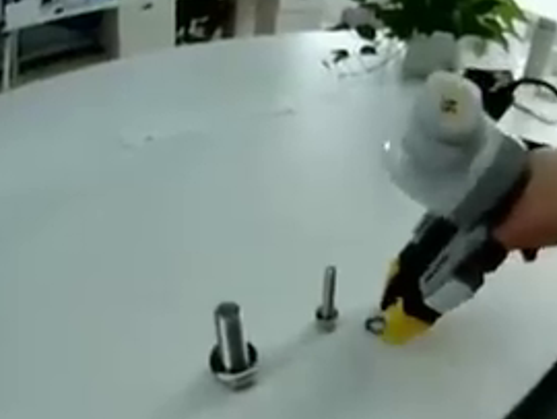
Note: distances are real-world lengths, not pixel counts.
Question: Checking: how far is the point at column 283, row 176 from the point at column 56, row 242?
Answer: Just about 29.0 cm.

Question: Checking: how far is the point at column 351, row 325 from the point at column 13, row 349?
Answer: Just about 30.6 cm.

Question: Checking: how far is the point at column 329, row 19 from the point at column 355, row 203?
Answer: Just about 382.6 cm.

